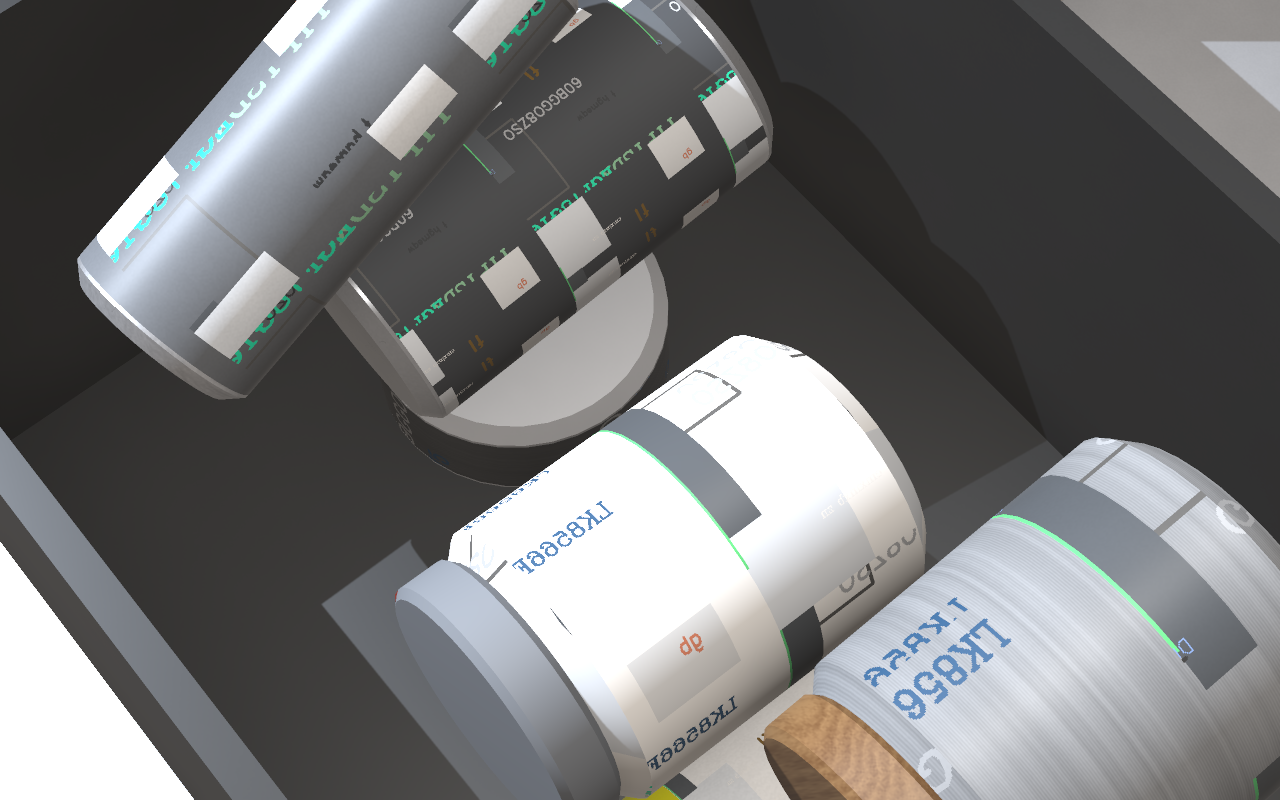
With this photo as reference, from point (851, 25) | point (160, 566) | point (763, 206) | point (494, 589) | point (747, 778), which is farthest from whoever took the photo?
point (763, 206)

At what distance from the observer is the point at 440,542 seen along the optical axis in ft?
2.256

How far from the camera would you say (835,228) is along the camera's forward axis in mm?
732

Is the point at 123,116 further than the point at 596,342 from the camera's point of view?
No

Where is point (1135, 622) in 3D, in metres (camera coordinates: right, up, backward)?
(0.104, -0.047, -0.509)

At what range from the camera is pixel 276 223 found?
56.9 centimetres

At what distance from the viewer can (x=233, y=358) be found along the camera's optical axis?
0.579 meters

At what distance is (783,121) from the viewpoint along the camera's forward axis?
71.6 cm

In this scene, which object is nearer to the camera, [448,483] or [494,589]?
[494,589]

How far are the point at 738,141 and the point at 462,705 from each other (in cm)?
17.2

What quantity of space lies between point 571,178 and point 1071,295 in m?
0.134

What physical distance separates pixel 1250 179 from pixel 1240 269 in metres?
0.023

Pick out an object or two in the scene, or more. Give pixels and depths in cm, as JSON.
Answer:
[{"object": "jar", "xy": [666, 576], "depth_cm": 53.2}]

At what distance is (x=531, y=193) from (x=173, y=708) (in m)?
0.186

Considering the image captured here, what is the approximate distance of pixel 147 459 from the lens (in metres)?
0.702

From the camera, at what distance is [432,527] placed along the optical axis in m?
0.690

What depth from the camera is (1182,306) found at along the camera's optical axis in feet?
1.921

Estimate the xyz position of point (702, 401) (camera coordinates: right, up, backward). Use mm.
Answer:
(14, 0, -556)
